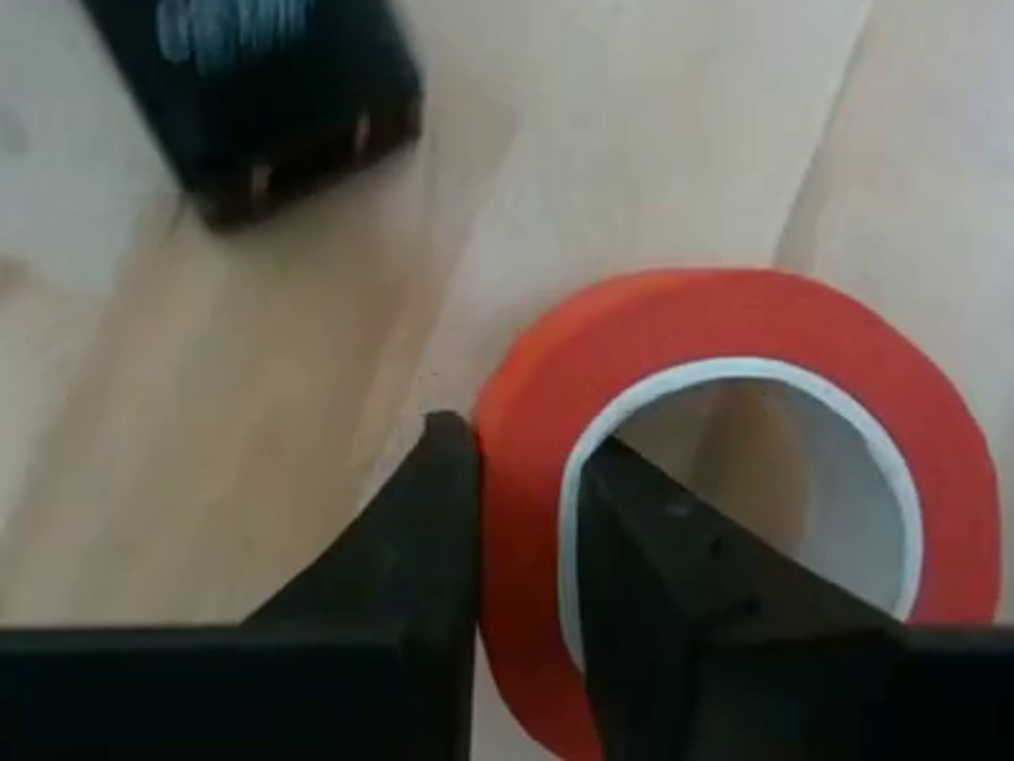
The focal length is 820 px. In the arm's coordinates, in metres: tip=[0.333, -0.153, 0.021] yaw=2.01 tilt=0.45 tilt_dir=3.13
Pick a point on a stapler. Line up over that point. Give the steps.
Stapler: at (216, 6)
Where the gripper would land: (471, 435)
Offset right in the picture ≈ -0.039 m
Offset up in the picture ≈ 0.053 m
Picture right, in the arm's axes = (cos(yaw), sin(yaw)) = (cos(2.01), sin(2.01)) = (-0.425, 0.905)
Picture up, in the arm's axes = (-sin(yaw), cos(yaw)) = (-0.905, -0.425)
Move = offset right * picture right + offset up * picture up = -0.039 * (-0.425, 0.905) + 0.053 * (-0.905, -0.425) = (-0.031, -0.058) m
Goal = tip + move = (0.333, -0.153) + (-0.031, -0.058) = (0.302, -0.211) m
Length of the move = sqrt((-0.031)^2 + (-0.058)^2) = 0.066 m
Already lined up (within 0.02 m)? 0.066 >= 0.02, so no
